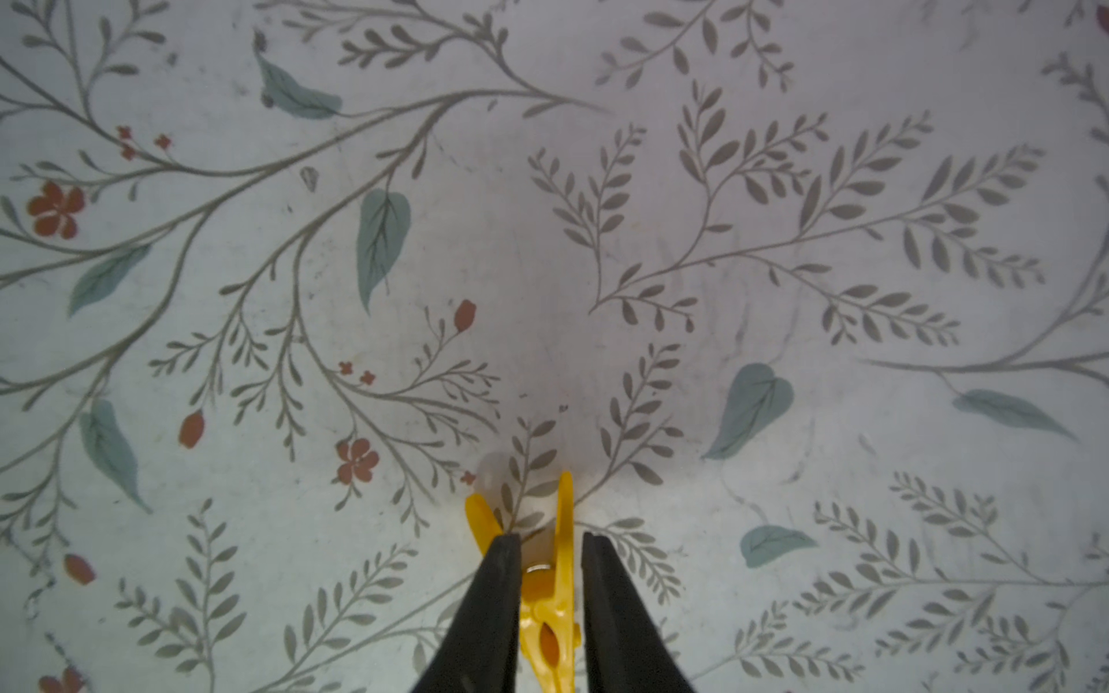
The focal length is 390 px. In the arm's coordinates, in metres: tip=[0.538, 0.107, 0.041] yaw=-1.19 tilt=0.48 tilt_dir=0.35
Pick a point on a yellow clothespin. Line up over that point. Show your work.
Yellow clothespin: pixel (549, 629)
Spot straight below the gripper: (551, 539)
Gap right in the picture ≈ 0.000 m
Gap up in the picture ≈ -0.022 m
Picture right, in the arm's axes = (cos(yaw), sin(yaw)) = (cos(-1.19), sin(-1.19)) = (0.372, -0.928)
Picture up, in the arm's axes = (-sin(yaw), cos(yaw)) = (0.928, 0.372)
Move = gap right * picture right + gap up * picture up = 0.000 * (0.372, -0.928) + (-0.022) * (0.928, 0.372) = (-0.020, -0.008) m
Goal = tip + move = (0.538, 0.107) + (-0.020, -0.008) = (0.518, 0.099) m
Distance to move = sqrt((-0.020)^2 + (-0.008)^2) = 0.022 m
Lined up already (within 0.02 m)? 0.022 >= 0.02, so no
